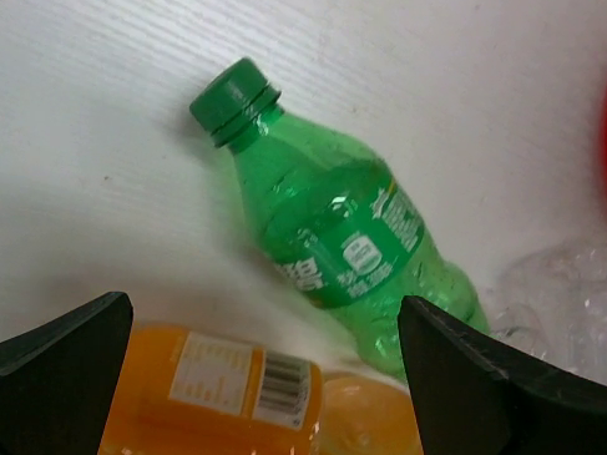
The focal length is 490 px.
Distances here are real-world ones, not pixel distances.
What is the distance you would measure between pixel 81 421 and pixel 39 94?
5.28 inches

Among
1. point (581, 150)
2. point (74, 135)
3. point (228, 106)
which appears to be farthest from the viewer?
point (581, 150)

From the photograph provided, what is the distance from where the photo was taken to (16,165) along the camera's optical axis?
189 millimetres

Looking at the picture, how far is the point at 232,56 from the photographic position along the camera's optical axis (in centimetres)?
21.0

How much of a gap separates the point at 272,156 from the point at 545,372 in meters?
0.121

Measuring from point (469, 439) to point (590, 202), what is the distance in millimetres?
247

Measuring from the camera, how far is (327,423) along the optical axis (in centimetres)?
21.2

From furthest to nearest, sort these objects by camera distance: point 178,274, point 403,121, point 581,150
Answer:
1. point 581,150
2. point 403,121
3. point 178,274

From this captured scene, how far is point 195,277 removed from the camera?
221 mm

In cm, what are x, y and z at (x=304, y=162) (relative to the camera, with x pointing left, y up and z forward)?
(0.0, 2.4, 18.1)

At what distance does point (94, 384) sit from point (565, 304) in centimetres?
28.0

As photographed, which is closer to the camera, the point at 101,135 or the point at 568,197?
the point at 101,135

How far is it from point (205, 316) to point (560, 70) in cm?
22.5

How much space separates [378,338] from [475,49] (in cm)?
15.1

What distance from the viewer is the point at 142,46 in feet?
0.648

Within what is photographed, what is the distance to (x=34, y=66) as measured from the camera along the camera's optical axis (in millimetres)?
185

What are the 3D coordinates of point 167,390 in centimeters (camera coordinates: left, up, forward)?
(4.8, -5.8, 16.8)

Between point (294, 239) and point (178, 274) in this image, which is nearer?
point (294, 239)

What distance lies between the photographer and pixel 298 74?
221 mm

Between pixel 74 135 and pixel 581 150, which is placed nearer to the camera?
pixel 74 135

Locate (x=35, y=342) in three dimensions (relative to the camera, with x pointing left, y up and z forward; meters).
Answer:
(0.056, -0.024, 0.099)

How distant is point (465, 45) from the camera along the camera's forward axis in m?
0.247

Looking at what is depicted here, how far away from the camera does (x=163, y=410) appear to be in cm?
16.6
